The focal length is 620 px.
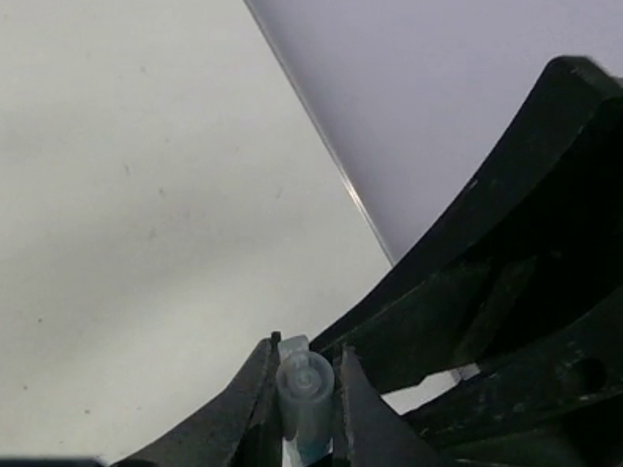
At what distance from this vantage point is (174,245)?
55.3 cm

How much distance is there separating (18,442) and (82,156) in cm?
23.7

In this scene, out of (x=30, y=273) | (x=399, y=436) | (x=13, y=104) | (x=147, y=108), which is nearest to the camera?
(x=399, y=436)

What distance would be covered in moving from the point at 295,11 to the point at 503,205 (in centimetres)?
73.4

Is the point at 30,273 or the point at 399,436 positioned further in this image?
the point at 30,273

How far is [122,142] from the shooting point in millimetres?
562

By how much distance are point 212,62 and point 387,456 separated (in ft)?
2.177

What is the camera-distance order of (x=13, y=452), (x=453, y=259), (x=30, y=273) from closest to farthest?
1. (x=453, y=259)
2. (x=13, y=452)
3. (x=30, y=273)

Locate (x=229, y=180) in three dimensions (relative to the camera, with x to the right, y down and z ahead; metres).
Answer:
(-0.082, -0.053, 0.636)

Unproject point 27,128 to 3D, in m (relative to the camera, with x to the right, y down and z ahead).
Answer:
(-0.223, -0.082, 0.502)

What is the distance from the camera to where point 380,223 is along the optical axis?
83.3 centimetres

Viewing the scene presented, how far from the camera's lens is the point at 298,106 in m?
0.777

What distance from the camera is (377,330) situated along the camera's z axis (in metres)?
0.162

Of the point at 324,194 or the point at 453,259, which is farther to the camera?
the point at 324,194

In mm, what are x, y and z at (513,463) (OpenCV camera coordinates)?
(49, 56, 144)

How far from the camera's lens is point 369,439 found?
8.5 cm

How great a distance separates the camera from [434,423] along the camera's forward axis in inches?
5.32

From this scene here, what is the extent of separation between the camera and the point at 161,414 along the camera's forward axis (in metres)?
0.475

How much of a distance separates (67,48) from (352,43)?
0.358m

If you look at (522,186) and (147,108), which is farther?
(147,108)

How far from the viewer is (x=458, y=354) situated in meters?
0.188

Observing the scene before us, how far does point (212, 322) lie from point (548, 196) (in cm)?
43.2

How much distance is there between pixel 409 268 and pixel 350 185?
633 millimetres
